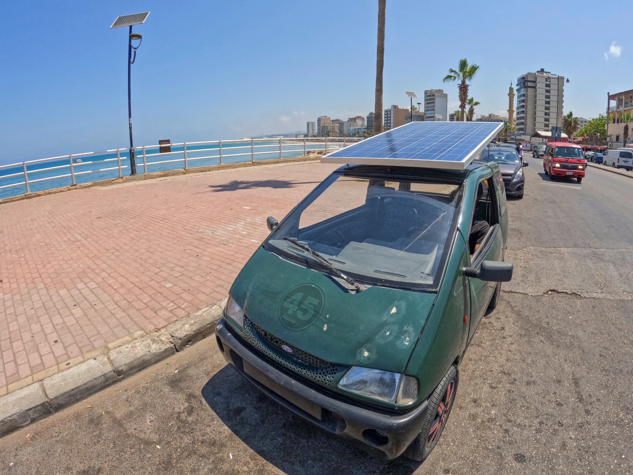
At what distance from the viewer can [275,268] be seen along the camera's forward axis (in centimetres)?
272

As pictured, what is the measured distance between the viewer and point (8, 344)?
3578mm

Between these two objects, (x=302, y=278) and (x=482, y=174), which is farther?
(x=482, y=174)

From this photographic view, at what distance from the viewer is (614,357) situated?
3.36 metres

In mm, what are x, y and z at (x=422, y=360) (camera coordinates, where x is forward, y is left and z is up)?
(2032, -577, -673)

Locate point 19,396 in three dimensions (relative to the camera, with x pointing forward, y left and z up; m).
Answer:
(2.88, 2.30, -1.23)

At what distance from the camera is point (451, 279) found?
7.74ft

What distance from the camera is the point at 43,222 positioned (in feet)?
28.0

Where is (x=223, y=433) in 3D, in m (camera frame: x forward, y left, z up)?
(2.61, 0.65, -1.38)

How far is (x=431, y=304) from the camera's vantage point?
2204mm

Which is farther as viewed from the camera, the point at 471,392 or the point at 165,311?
the point at 165,311

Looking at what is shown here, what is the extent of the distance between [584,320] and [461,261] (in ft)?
8.46

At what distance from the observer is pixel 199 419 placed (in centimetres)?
275

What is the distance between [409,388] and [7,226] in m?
9.93

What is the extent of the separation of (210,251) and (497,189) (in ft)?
13.6

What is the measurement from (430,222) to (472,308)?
695 millimetres

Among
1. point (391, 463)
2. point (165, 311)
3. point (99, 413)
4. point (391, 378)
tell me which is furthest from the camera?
point (165, 311)

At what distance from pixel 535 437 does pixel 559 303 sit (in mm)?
2487

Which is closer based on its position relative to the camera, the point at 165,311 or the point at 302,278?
the point at 302,278

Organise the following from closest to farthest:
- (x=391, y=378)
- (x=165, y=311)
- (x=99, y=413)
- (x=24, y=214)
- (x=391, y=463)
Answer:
(x=391, y=378) < (x=391, y=463) < (x=99, y=413) < (x=165, y=311) < (x=24, y=214)

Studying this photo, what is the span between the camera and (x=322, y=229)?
3.16 metres

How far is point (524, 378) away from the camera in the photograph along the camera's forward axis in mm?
3113

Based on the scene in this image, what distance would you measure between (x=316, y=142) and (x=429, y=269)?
24131 millimetres
